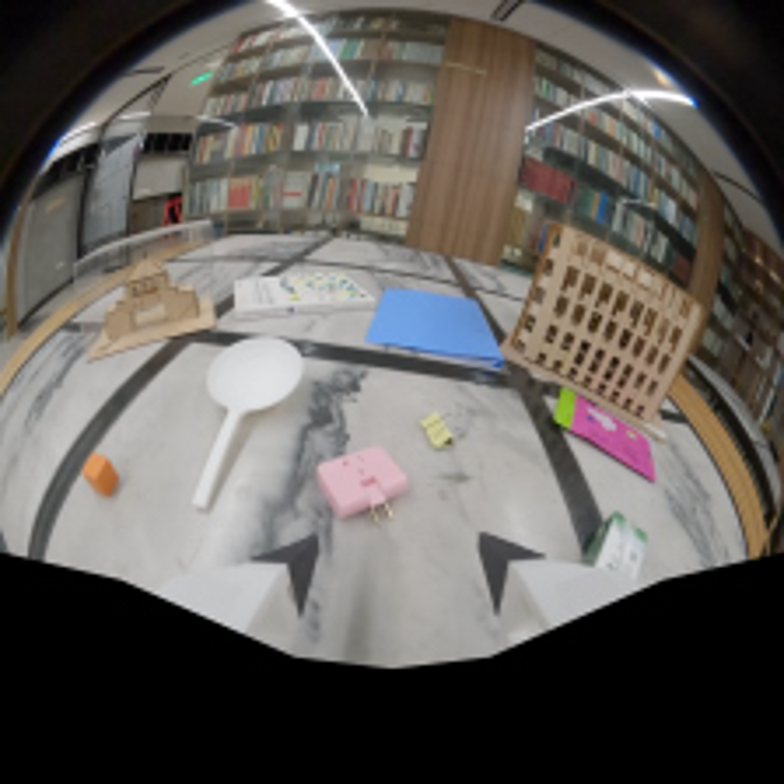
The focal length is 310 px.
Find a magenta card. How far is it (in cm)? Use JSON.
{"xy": [607, 432], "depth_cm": 38.5}
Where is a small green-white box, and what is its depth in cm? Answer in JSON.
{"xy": [617, 540], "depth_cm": 18.9}
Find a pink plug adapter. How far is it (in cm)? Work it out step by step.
Location: (362, 477)
Edges: (355, 456), (376, 520)
Apparent size = sqrt((376 - 355)**2 + (520 - 456)**2) = 67 px
True size ~ 5.7 cm
Distance = focal length * true size / apparent size = 310 * 5.7 / 67 = 26.4 cm
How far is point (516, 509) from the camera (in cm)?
26.4
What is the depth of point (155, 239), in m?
0.349
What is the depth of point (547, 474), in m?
0.309
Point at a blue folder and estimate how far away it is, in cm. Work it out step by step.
Location: (435, 327)
Edges: (377, 314), (494, 336)
Apparent size = sqrt((494 - 377)**2 + (336 - 314)**2) = 119 px
True size ~ 23.5 cm
Distance = focal length * true size / apparent size = 310 * 23.5 / 119 = 61.2 cm
